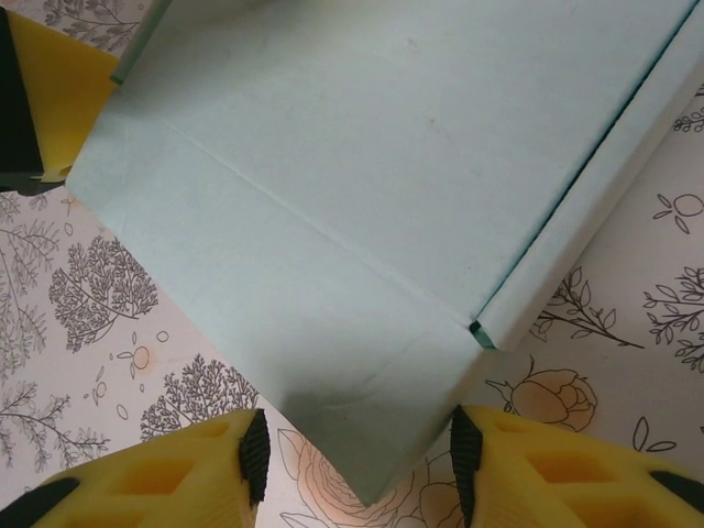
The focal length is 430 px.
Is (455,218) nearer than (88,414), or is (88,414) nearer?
(455,218)

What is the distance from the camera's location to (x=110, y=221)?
0.437ft

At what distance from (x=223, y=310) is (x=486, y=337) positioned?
0.06 meters

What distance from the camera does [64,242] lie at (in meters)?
0.21

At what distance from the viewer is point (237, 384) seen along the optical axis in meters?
0.15

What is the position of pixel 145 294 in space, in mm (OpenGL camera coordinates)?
(-87, -13, -177)

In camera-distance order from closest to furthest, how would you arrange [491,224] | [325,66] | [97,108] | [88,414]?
[491,224] < [325,66] < [97,108] < [88,414]

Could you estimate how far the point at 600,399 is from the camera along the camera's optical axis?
102 millimetres

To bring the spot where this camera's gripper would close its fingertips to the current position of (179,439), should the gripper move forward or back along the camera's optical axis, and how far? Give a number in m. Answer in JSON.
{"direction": "back", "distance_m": 0.019}

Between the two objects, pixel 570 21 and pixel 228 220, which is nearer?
pixel 570 21

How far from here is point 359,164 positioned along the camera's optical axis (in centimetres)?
9.6

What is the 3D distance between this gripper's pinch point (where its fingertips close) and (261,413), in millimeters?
22

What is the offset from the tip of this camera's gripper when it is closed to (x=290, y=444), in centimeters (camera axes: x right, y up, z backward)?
(-2.1, -2.1, -4.1)

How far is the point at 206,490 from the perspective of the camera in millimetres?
60

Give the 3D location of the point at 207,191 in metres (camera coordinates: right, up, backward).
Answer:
(-0.040, 0.019, -0.115)

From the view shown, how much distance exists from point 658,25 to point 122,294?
19.6 cm

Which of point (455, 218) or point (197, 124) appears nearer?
point (455, 218)

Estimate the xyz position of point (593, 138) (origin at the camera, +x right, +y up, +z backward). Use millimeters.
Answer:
(43, 23, -77)

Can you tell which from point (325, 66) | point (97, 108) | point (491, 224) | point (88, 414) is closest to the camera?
point (491, 224)

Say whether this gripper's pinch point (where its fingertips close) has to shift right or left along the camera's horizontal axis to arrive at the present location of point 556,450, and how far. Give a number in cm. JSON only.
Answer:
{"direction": "right", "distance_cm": 3.2}

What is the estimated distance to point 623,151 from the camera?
7.6 centimetres

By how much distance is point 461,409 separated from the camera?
0.282ft

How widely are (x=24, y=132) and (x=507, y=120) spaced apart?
5.88 inches

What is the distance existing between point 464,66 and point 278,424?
4.52 inches

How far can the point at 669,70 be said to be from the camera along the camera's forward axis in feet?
0.25

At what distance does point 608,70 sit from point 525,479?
0.236ft

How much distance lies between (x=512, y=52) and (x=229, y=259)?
79 millimetres
